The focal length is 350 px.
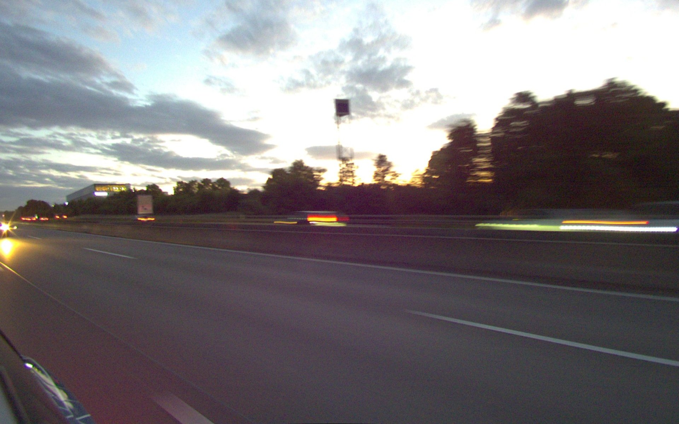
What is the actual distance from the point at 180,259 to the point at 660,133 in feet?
129

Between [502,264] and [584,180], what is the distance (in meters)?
26.6

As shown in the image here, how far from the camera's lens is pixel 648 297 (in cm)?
608

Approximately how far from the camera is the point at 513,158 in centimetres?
3073

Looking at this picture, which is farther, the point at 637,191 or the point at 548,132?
the point at 548,132

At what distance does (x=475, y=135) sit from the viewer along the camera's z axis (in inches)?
1332

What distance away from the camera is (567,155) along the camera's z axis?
29.5 m

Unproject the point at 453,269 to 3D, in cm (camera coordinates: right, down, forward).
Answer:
(305, 147, 903)

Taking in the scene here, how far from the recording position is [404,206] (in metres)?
39.3

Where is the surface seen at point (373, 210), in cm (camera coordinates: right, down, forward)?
(667, -8, 5954)

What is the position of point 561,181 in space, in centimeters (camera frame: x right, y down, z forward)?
(1922, -237, 2980)

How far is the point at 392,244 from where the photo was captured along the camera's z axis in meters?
10.4

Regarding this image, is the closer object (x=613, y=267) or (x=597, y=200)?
(x=613, y=267)

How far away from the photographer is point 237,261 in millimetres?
11566

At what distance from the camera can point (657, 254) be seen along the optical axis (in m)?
6.61

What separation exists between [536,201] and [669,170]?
9799 millimetres

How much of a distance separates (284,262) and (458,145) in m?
27.2

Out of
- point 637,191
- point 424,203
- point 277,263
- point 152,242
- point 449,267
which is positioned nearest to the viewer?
point 449,267

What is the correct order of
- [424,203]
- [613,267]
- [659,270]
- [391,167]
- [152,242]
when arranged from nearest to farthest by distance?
[659,270] → [613,267] → [152,242] → [424,203] → [391,167]

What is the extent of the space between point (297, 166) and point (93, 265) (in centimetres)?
6701

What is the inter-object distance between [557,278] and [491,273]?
135 centimetres

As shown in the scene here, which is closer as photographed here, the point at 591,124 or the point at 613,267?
the point at 613,267

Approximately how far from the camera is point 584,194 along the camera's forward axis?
96.4 ft
